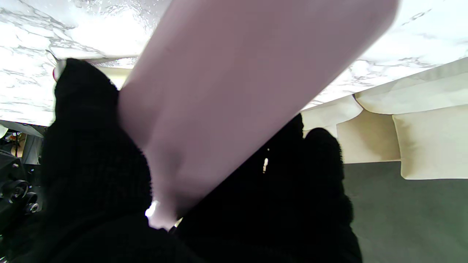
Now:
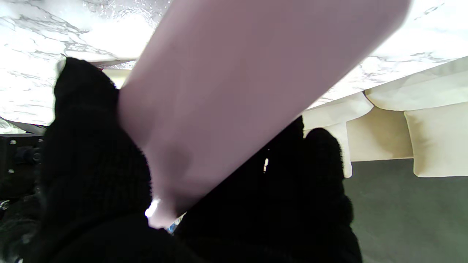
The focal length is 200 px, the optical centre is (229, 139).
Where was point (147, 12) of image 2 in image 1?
[135, 9]
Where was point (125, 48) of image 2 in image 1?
[114, 45]
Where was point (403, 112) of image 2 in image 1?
[391, 116]
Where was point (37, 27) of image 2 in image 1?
[19, 21]
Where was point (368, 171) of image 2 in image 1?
[356, 173]
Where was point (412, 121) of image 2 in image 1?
[400, 124]
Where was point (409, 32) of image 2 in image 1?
[397, 37]
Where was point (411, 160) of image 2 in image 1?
[399, 162]
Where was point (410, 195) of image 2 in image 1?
[398, 197]
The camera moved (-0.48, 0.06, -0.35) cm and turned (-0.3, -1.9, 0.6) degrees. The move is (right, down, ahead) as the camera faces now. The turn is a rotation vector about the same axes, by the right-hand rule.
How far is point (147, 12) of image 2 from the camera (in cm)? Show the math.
In image 1: (135, 9)
Lens distortion: small
Corrected for the turn = (135, 9) rotated by (0.3, 1.9, -0.6) degrees = (141, 10)
Disparity in x = 141 - 147 = -6 px, too small to triangulate
Estimated depth ≈ 22.6 cm
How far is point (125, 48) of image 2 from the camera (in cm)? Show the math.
In image 1: (114, 45)
Lens distortion: small
Corrected for the turn = (114, 45) rotated by (0.3, 1.9, -0.6) degrees = (121, 47)
Disparity in x = 121 - 125 = -4 px, too small to triangulate
Estimated depth ≈ 28.8 cm
